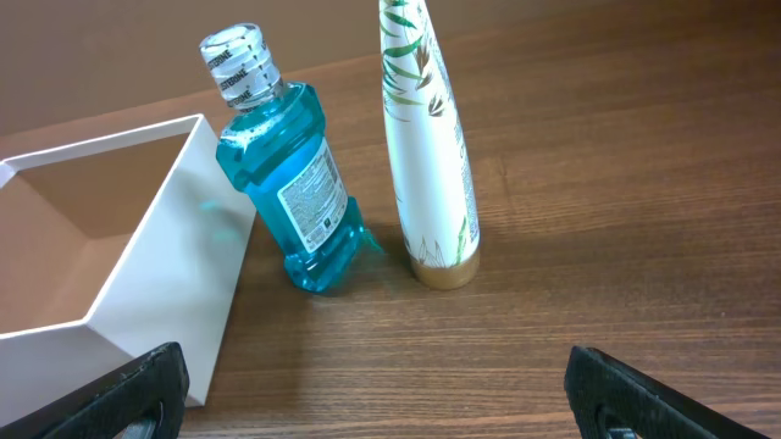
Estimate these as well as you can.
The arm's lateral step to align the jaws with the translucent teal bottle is 62 millimetres to the left.
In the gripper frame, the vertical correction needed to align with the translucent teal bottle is 11 millimetres up.
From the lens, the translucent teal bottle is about 216 millimetres away.
